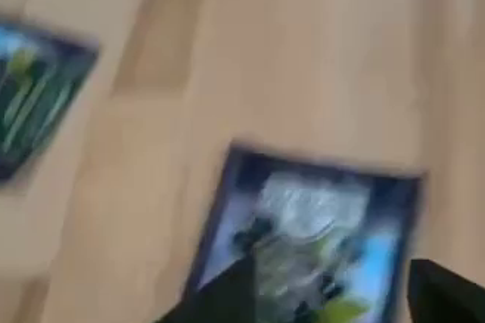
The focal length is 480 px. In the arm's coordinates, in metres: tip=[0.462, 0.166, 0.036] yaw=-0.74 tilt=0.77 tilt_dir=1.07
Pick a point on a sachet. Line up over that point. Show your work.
Sachet: pixel (310, 291)
Spot straight below the gripper: (355, 301)
Offset right in the image: about -0.013 m
Offset up in the image: about 0.003 m
Image right, in the arm's axes = (cos(yaw), sin(yaw)) = (cos(-0.74), sin(-0.74)) = (0.738, -0.674)
Image up, in the arm's axes = (-sin(yaw), cos(yaw)) = (0.674, 0.738)
Move = offset right * image right + offset up * image up = -0.013 * (0.738, -0.674) + 0.003 * (0.674, 0.738) = (-0.008, 0.011) m
Target = tip + move = (0.462, 0.166) + (-0.008, 0.011) = (0.454, 0.177) m
Distance to move = sqrt((-0.008)^2 + 0.011^2) = 0.014 m
Lined up before the move (within 0.02 m)? 0.014 < 0.02, so yes
